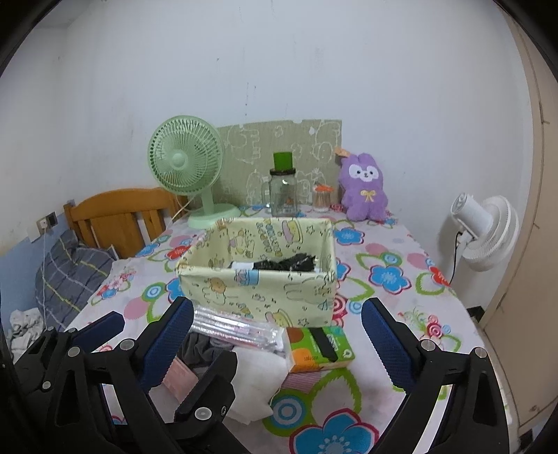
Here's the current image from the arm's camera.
- Need to know the nearer one: point [115, 145] or point [338, 376].
- Point [338, 376]
- Need to know the nearer one: point [267, 248] or point [393, 156].
- Point [267, 248]
- Need to know the nearer one: point [404, 138] or point [168, 173].
- Point [168, 173]
- please estimate depth for point [155, 162]
- 48.1 cm
- need distance point [115, 145] to point [404, 138]
- 112.2 cm
- I'm wondering how far point [168, 173] is from point [155, 162].
- 6.3 cm
- Checking: how far is point [338, 376] from point [393, 156]?
- 66.8 cm
